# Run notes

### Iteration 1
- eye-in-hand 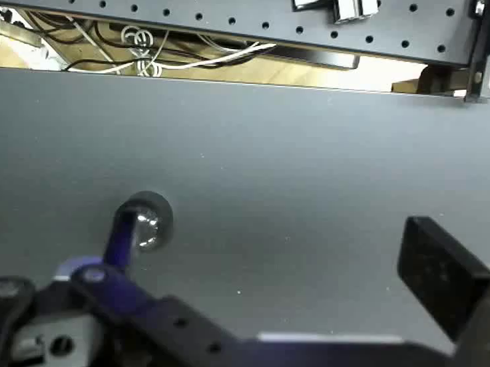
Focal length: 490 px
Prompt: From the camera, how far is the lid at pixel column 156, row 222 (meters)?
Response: ~0.453 meters.

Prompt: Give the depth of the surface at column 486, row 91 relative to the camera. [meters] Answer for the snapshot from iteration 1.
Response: ~0.454 meters.


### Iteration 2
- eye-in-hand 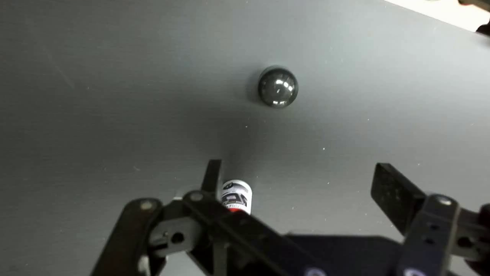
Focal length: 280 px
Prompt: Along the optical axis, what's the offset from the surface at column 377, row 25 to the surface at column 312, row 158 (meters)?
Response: ~0.070 meters.

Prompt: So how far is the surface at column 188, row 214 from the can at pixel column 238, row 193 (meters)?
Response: ~0.309 meters.

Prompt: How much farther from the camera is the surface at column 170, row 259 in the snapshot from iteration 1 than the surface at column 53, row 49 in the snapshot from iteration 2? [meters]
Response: 0.104 meters.


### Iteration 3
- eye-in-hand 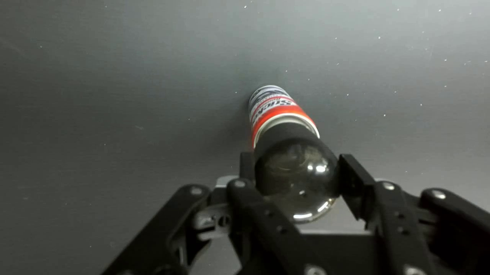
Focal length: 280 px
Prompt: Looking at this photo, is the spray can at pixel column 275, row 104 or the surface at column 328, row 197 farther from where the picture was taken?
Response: The spray can at pixel column 275, row 104.

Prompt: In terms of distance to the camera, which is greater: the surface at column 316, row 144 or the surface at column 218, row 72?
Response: The surface at column 218, row 72.

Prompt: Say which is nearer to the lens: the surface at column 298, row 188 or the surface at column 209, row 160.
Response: The surface at column 298, row 188.

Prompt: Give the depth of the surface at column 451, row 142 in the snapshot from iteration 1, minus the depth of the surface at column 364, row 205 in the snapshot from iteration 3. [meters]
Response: 0.345 meters.

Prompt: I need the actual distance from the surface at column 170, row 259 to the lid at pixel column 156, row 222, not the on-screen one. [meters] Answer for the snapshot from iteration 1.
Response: ~0.064 meters.

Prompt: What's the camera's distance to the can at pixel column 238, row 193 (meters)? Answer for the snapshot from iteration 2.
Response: ~0.414 meters.

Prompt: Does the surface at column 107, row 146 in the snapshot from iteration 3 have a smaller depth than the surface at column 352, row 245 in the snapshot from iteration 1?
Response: Yes.

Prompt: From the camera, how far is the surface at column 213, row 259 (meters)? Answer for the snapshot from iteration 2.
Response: ~0.100 meters.

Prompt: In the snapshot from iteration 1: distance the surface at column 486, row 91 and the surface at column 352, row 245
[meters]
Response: ~0.179 meters.

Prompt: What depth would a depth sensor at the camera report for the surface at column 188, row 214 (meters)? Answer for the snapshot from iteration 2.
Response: ~0.109 meters.

